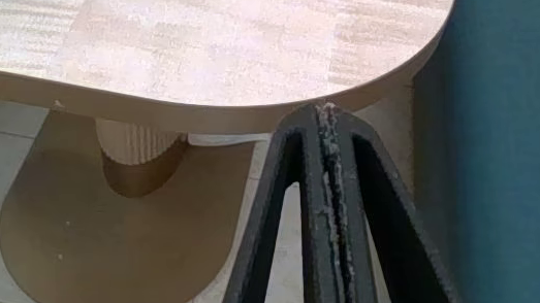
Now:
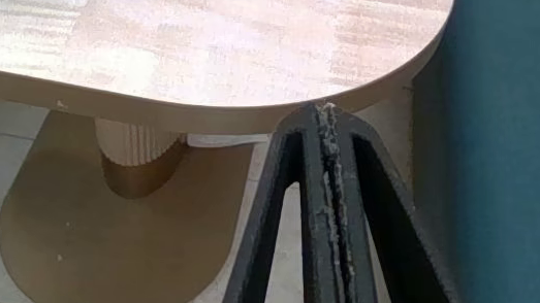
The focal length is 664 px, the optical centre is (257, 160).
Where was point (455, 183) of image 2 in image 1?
[456, 183]
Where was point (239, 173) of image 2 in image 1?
[239, 172]
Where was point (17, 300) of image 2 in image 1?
[17, 299]
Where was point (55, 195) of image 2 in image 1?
[55, 194]
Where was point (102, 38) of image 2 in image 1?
[100, 37]
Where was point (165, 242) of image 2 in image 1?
[166, 241]
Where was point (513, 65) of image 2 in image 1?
[515, 63]
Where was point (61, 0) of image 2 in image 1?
out of view
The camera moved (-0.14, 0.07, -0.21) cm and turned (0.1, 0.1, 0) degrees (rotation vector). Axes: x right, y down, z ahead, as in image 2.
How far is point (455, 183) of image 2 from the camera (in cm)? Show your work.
In image 1: (456, 183)
Lens distortion: small
Corrected for the turn = (456, 183) rotated by (-0.1, -0.1, 0) degrees = (455, 184)
Shift in y = 184 - 183 = 1 px, too small to triangulate
Depth by eye ≈ 74.8 cm
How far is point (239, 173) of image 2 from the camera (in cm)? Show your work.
In image 1: (239, 172)
Lens distortion: small
Corrected for the turn = (239, 172) rotated by (-0.1, -0.1, 0) degrees = (238, 173)
Shift in x = 238 - 239 = -1 px, too small to triangulate
Depth by eye ≈ 120.3 cm
